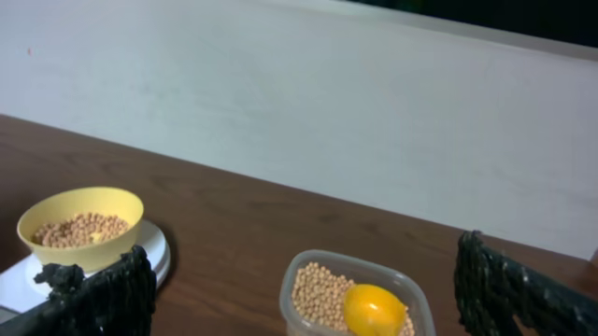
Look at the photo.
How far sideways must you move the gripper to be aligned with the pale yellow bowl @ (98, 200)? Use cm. 25.9 cm to the left
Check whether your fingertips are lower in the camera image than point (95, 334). no
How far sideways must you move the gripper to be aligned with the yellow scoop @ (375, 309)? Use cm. 8.2 cm to the right
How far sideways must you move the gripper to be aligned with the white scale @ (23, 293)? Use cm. 28.3 cm to the left
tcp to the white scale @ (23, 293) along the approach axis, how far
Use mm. 155 mm
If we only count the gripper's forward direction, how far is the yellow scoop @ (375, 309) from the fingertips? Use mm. 155 mm
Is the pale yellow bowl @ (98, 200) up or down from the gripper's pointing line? down
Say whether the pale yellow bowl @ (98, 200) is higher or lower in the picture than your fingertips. higher
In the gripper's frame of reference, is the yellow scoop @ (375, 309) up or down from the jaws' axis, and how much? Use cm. 19.7 cm down
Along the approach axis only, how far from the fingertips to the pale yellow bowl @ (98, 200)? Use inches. 10.4 in
